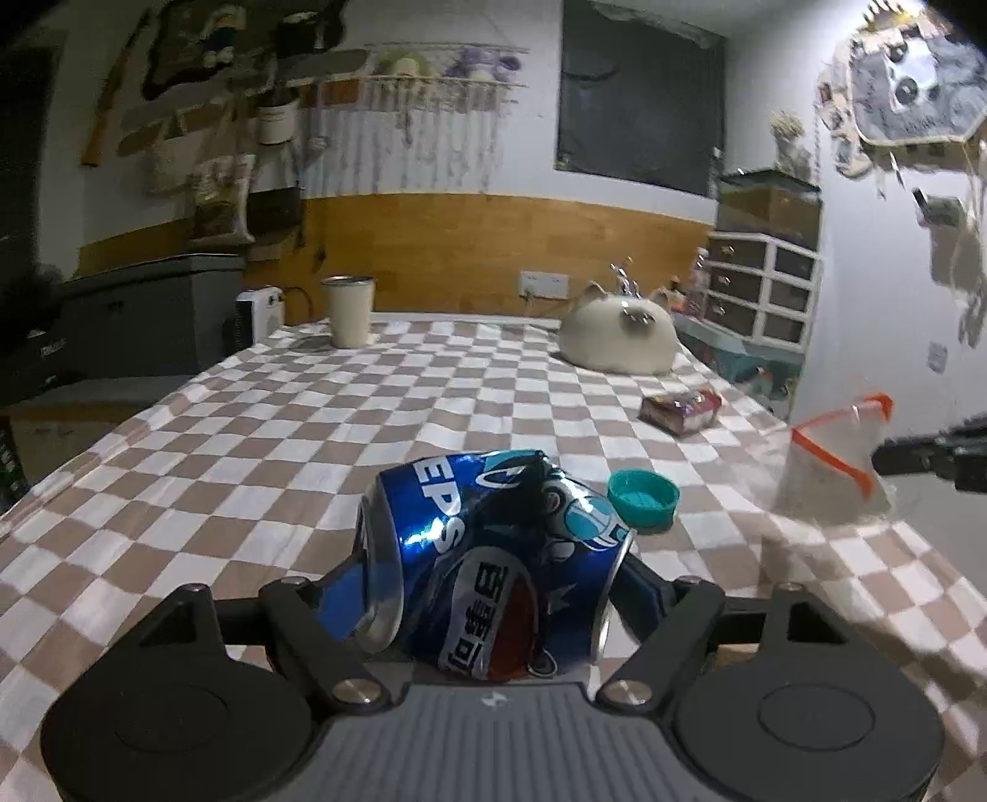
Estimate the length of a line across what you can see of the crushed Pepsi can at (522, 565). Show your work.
Real size ≈ 7.0 cm
Edge pixels: (367, 564), (619, 566)
Apparent size = √((619 − 367)² + (566 − 564)²) = 252 px
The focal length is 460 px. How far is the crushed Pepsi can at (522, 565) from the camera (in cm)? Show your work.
Depth = focal length × real size ÷ apparent size = 460 × 7.0 ÷ 252 = 12.8 cm
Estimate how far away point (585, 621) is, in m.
0.117
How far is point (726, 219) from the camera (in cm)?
114.8
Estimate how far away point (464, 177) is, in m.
1.389
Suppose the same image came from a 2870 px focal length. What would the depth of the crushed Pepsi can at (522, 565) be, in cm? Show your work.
Depth = focal length × real size ÷ apparent size = 2870 × 7.0 ÷ 252 = 79.7 cm
